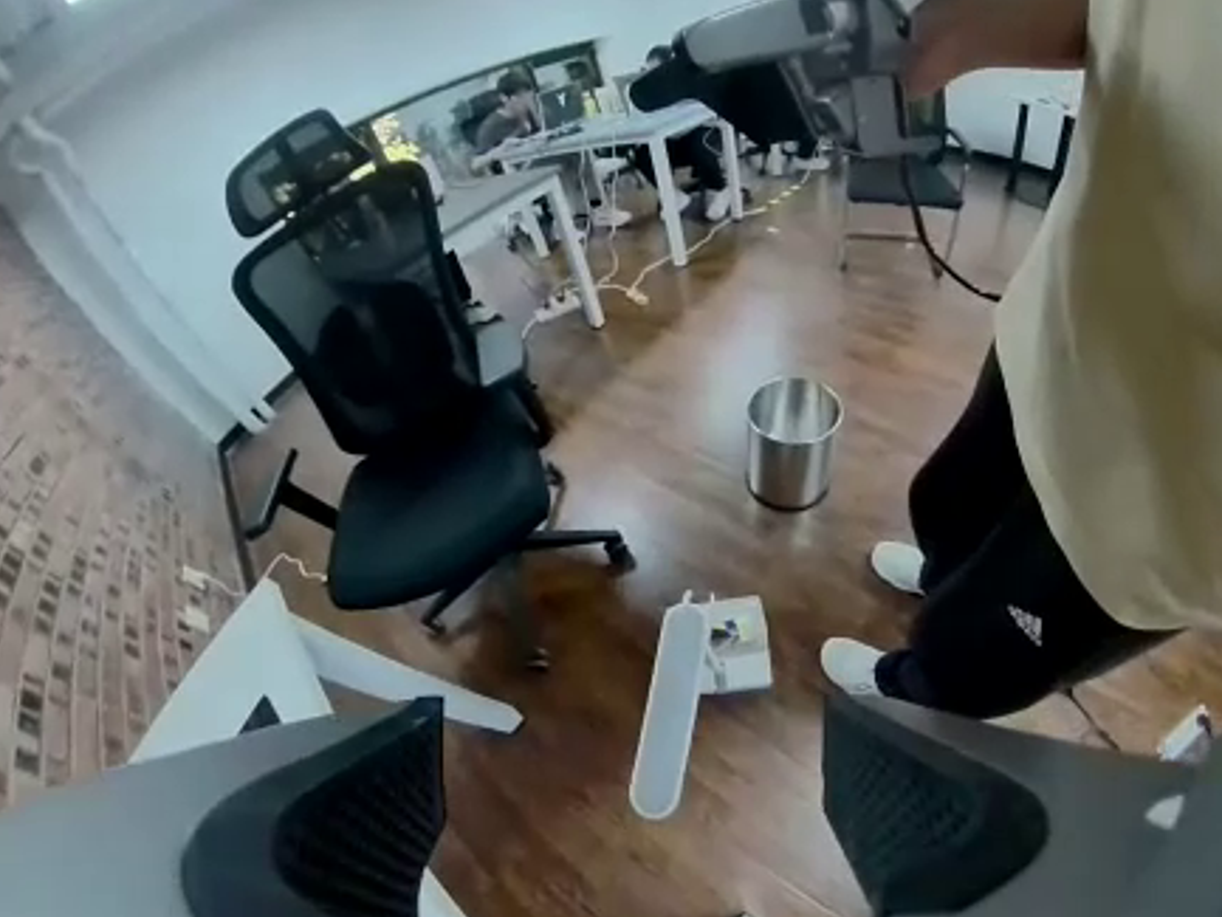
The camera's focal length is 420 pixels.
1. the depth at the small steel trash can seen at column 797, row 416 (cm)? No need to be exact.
The small steel trash can seen at column 797, row 416 sits about 115 centimeters away.
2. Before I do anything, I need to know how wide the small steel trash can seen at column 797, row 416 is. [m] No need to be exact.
Maybe 0.20 meters.
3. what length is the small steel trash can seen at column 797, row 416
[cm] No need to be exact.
Looks like 35 centimeters.
